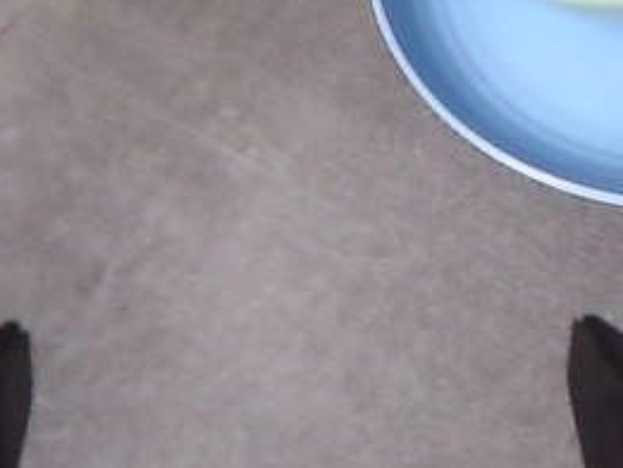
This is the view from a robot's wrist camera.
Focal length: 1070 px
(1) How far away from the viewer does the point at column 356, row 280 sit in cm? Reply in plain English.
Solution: About 35.1 centimeters.
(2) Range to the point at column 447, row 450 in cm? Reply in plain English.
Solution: It's roughly 33.1 centimeters from the lens.
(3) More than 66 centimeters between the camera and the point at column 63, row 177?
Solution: No
